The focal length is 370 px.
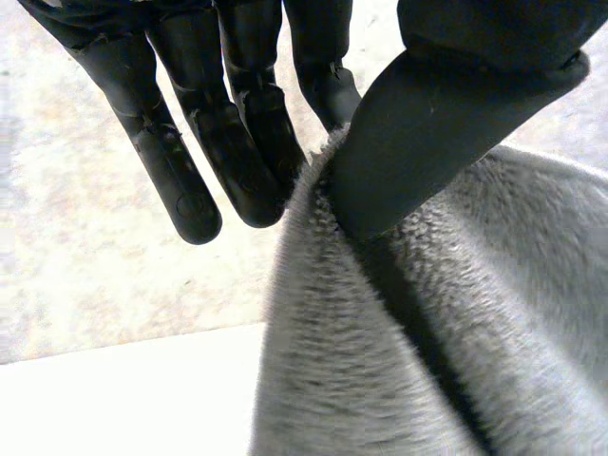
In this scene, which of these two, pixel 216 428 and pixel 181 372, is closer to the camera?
pixel 216 428

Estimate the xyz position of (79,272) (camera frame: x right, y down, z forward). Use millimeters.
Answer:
(-390, 71, 640)

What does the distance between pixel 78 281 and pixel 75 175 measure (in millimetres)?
183

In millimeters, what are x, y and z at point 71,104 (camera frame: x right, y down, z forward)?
(-379, -205, 601)

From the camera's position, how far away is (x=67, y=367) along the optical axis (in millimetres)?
601

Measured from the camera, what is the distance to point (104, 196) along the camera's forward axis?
63.3 centimetres

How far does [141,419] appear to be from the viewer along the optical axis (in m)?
0.46

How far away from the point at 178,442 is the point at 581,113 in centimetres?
102.3

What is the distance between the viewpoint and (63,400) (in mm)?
509

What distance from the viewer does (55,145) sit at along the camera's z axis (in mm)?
603

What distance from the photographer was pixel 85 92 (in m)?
0.60

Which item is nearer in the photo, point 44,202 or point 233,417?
point 233,417

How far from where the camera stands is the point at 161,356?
0.62 metres

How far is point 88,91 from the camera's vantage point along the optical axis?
60.4cm

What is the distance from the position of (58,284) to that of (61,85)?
0.33 meters

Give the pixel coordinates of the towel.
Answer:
[427,351]

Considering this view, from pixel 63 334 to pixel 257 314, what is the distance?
0.34 m
